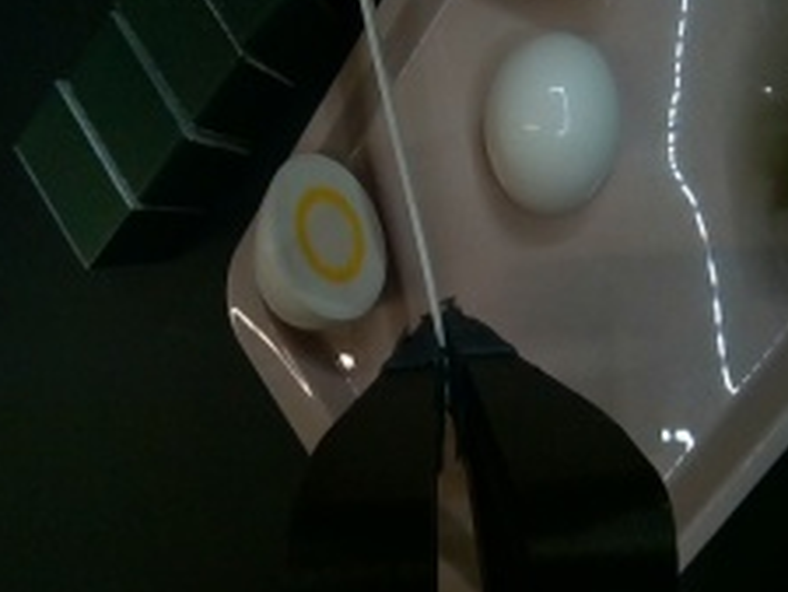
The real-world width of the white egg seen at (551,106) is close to 1.5 in.
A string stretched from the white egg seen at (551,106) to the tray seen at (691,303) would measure 2.6 in.
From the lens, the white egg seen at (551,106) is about 6.0 in away.
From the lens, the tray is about 6.7 in away.
